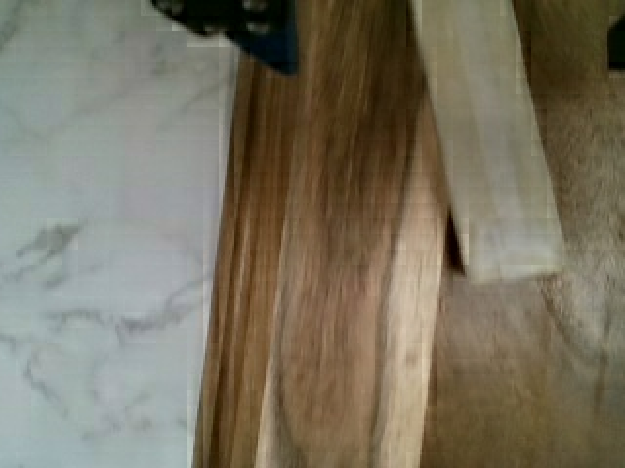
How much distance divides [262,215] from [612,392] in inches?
5.75

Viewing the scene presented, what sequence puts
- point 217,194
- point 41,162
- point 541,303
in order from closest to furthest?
point 541,303 < point 217,194 < point 41,162

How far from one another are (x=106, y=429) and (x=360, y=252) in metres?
0.146

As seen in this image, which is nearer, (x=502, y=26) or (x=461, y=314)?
(x=502, y=26)

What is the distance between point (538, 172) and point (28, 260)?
23.1 centimetres

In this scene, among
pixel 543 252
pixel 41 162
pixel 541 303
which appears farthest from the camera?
pixel 41 162

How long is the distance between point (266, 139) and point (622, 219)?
0.449ft

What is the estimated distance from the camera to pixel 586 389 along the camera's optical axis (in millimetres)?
216

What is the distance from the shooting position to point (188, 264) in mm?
270

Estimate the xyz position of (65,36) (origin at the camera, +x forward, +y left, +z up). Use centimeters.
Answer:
(28.7, 11.6, 9.3)

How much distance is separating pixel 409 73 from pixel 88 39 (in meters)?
0.154

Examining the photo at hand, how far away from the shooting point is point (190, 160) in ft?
0.884

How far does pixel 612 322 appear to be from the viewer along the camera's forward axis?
21.4cm

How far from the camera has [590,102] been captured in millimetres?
216

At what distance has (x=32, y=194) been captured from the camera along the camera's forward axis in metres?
0.290

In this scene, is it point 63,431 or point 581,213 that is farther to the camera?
point 63,431

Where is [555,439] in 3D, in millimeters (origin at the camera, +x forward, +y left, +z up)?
(219, -89, -75)

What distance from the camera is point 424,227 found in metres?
0.230

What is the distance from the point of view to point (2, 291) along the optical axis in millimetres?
294

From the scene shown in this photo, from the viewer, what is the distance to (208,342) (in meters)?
0.251

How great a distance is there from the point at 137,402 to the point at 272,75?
0.516 feet

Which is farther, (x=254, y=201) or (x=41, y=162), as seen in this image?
(x=41, y=162)

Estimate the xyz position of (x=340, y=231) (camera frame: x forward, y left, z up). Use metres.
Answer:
(0.237, -0.011, 0.001)
